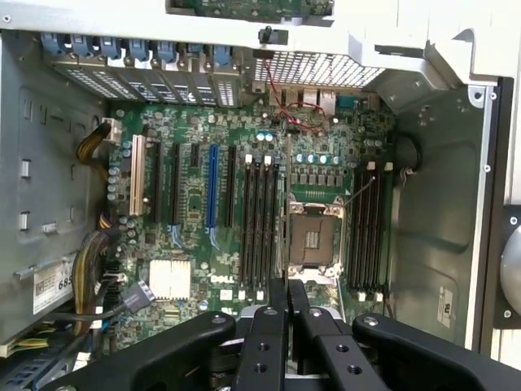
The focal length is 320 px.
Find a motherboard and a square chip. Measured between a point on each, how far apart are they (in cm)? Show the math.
Motherboard: at (226, 199), depth ≈ 36.1 cm
Square chip: at (312, 231), depth ≈ 37.2 cm
Offset across the image ≈ 10.4 cm
Depth offset = 37.2 - 36.1 = 1.1 cm
Straight-line distance = √(offset across the image² + depth offset²) = √(10.4² + 1.1²) = 10.5 cm
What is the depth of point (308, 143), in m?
0.364
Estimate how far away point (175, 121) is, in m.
0.358
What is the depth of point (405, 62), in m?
0.230
